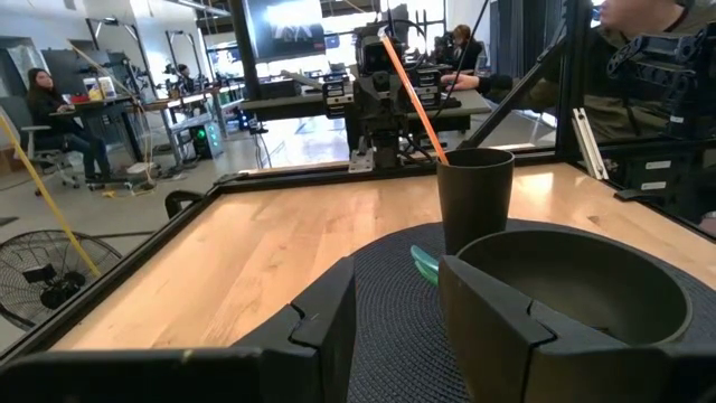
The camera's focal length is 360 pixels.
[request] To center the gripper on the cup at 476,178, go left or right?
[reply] It's right for the cup at 476,178.
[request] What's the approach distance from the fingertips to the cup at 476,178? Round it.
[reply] Looks like 23cm.
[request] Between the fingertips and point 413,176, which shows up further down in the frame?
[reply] The fingertips are further down in the frame.
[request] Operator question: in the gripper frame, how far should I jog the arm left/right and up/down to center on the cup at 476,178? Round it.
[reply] Go 10cm right and 4cm down.
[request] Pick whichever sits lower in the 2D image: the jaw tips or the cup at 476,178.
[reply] In the 2D image, the jaw tips appear lower than the cup at 476,178.
